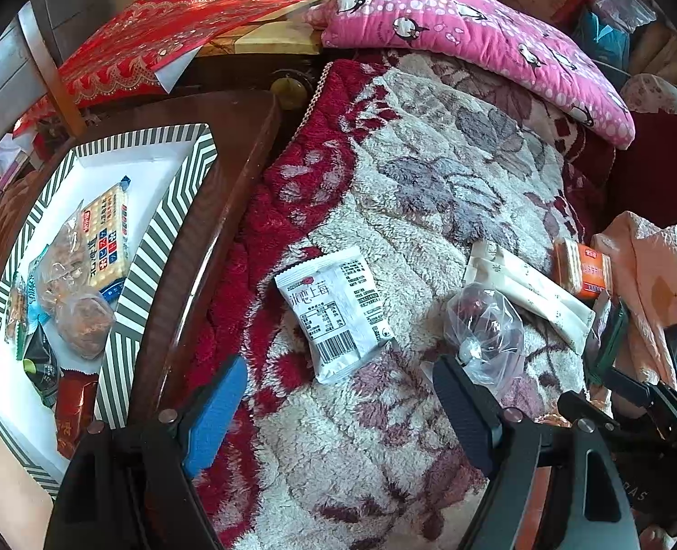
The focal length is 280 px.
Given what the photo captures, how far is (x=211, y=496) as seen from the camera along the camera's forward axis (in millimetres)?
134

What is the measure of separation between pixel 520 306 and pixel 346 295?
153 millimetres

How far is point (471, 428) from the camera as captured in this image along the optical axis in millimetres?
68

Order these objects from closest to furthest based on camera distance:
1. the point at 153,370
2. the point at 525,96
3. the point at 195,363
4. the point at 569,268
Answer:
the point at 153,370 < the point at 195,363 < the point at 569,268 < the point at 525,96

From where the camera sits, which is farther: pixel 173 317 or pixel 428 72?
pixel 428 72

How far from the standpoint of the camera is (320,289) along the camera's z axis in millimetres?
177

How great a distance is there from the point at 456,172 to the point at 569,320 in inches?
7.25

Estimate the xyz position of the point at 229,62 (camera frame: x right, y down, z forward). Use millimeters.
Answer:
(-211, -415, 398)

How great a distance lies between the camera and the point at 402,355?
7.01 inches

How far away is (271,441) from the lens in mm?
153

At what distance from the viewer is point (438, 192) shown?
0.760 ft

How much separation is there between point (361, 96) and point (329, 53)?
0.530ft

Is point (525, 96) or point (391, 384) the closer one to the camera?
point (391, 384)

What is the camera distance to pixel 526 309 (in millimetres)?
188

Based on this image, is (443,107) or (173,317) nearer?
(173,317)

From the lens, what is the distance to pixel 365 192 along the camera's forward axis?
220mm

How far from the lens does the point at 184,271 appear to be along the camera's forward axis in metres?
0.18

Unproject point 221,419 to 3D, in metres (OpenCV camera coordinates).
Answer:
(-0.041, 0.050, 0.082)

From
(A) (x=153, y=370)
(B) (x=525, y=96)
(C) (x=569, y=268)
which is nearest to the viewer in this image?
(A) (x=153, y=370)

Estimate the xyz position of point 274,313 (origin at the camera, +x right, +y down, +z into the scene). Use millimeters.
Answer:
(-45, 27, 192)

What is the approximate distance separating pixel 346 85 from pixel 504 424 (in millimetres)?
375

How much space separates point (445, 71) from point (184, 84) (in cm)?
54.0

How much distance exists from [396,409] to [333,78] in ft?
1.22
